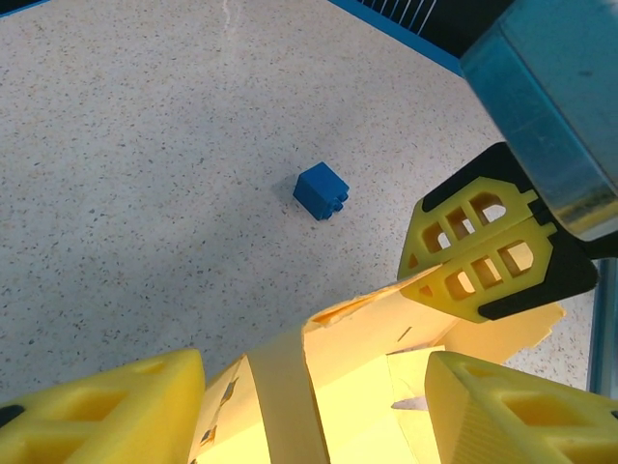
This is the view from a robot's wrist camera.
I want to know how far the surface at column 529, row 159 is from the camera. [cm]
About 6.4cm from the camera.
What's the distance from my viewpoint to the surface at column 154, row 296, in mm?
Its depth is about 290mm.
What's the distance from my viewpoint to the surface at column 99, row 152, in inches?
Around 13.7in.
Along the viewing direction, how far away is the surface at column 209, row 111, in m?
Close to 0.407m.
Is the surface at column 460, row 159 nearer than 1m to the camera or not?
yes
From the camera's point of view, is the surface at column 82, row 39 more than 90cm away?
no
